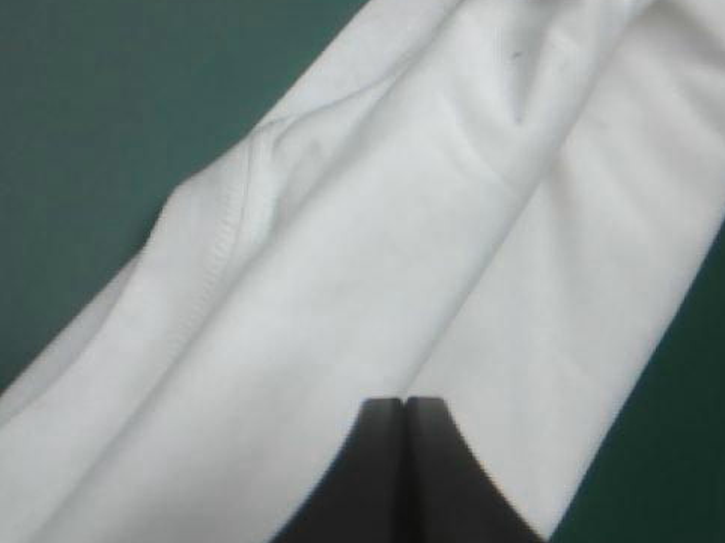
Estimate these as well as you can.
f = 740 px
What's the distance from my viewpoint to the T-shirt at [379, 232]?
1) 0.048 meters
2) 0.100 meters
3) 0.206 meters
3)
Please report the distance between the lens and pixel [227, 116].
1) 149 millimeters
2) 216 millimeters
2)
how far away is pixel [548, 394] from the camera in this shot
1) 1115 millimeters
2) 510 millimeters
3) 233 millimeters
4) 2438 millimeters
3)
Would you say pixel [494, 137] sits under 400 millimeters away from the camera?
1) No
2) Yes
2)
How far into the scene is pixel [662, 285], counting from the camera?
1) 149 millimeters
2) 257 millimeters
2)
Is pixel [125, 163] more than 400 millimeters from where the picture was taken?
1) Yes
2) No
2)
